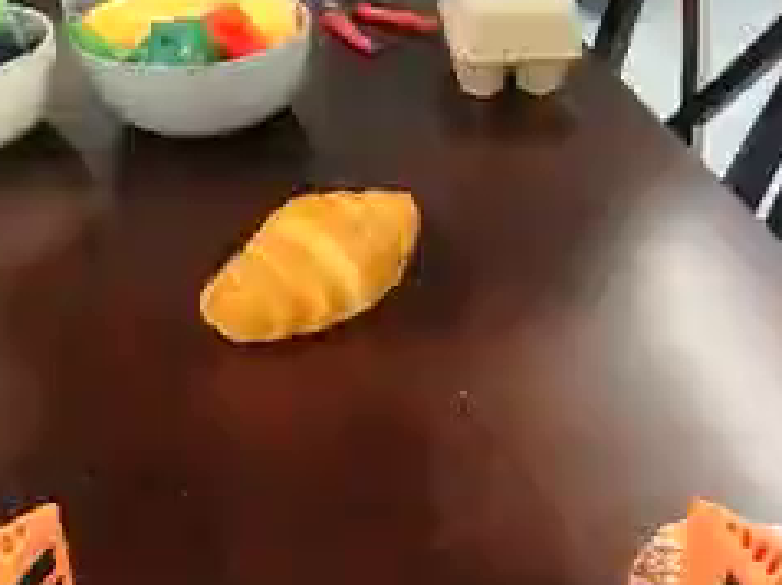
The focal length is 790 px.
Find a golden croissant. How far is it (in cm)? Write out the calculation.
Pixel: (326, 254)
Opposite edges: (269, 220), (360, 310)
Size in the image = sqrt((360 - 269)**2 + (310 - 220)**2) = 128 px
True size ~ 6.5 cm
Distance = focal length * true size / size in the image = 790 * 6.5 / 128 = 40.1 cm
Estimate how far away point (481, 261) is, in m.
0.421
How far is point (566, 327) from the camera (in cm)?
38.0
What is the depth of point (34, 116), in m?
0.496
